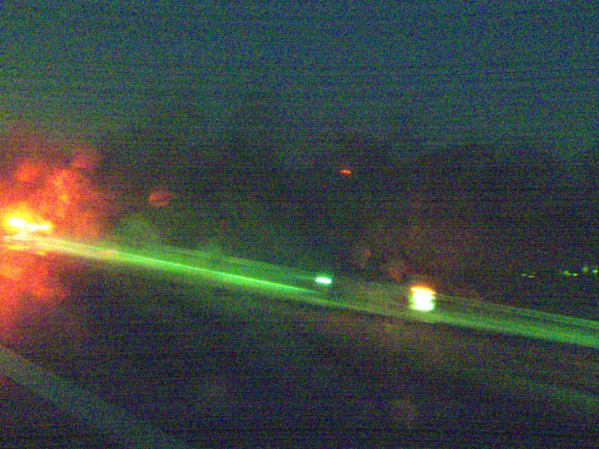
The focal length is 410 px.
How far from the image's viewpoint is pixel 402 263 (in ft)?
94.4

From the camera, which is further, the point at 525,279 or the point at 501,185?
the point at 501,185

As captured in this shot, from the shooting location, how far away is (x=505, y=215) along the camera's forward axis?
80.8 ft

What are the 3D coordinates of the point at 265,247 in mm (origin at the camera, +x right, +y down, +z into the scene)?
(-2402, 1585, 29198)

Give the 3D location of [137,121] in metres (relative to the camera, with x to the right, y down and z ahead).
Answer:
(-13.75, -8.42, 35.91)

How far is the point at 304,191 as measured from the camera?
3260 cm

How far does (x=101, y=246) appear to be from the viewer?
29.0 meters

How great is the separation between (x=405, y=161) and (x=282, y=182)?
1164 centimetres

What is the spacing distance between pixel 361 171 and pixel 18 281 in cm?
2492

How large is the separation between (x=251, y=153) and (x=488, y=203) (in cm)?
1865

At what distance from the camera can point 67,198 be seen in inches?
1529

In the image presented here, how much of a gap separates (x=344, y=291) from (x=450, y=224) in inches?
713

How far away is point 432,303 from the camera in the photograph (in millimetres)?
14232

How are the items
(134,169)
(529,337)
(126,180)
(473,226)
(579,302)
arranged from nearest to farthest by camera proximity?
(529,337)
(579,302)
(473,226)
(126,180)
(134,169)

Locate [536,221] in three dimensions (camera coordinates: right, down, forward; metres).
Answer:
(13.11, -0.18, 22.30)

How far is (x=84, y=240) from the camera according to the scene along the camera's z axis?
30.1 metres

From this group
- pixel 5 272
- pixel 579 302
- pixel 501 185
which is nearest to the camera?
pixel 5 272

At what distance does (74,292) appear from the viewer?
7441 millimetres

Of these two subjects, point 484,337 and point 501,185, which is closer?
point 484,337

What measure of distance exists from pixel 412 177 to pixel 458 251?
252 inches

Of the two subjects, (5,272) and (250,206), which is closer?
(5,272)

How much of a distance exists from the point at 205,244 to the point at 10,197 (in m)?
18.3

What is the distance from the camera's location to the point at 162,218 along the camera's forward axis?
3778 centimetres
